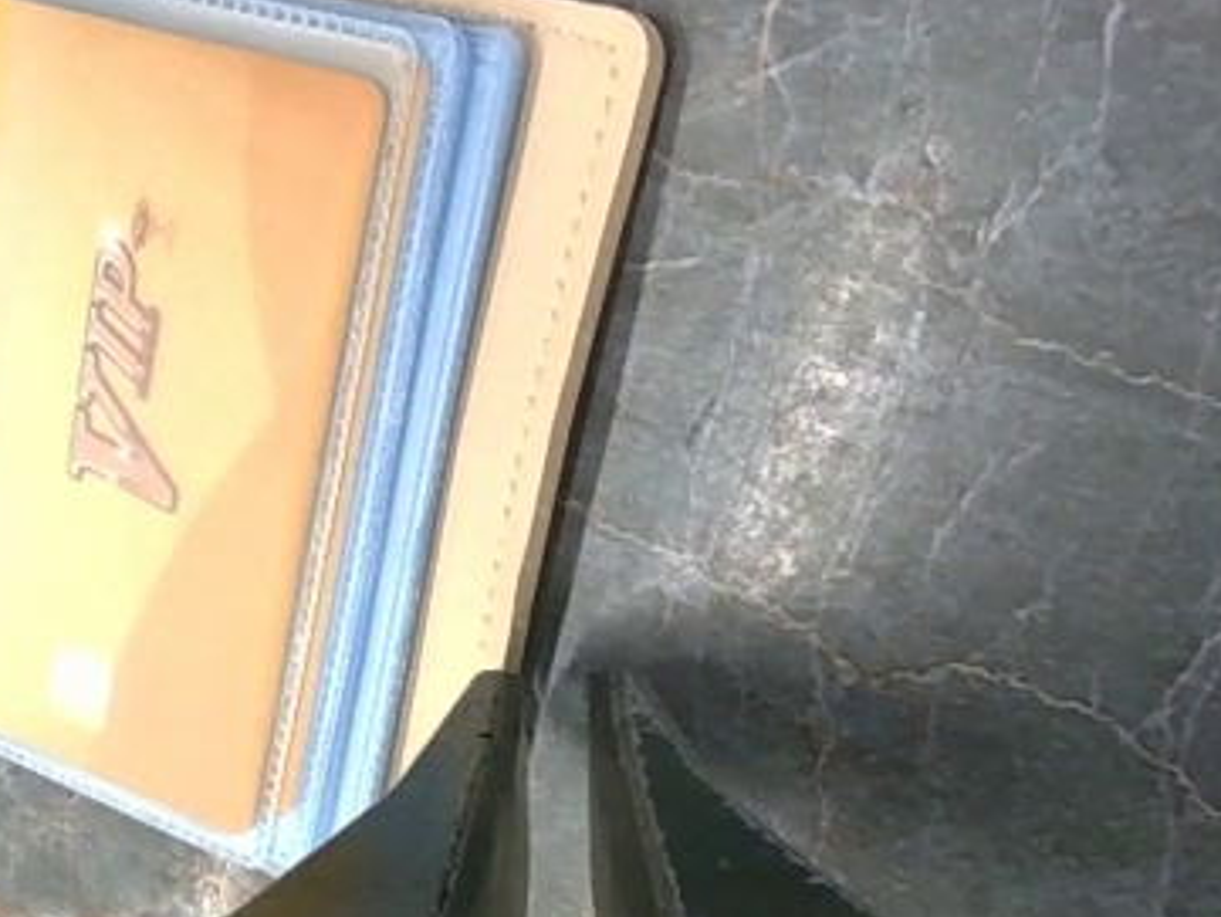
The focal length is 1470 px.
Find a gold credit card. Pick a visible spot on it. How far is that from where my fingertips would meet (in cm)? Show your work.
Where the fingertips would meet: at (559, 702), depth ~ 14.9 cm
Gold credit card: at (164, 174), depth ~ 15.8 cm
Ahead = object depth - fingertip depth = 15.8 - 14.9 = 0.9 cm
Right of the fingertips ~ -4.3 cm
Down from the fingertips ~ -5.6 cm
Straight-line distance = sqrt(ahead**2 + right**2 + down**2) = sqrt(0.9**2 + (-4.3)**2 + (-5.6)**2) = 7.1 cm
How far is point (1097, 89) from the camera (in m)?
0.123
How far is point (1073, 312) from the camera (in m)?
0.126
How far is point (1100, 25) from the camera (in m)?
0.122
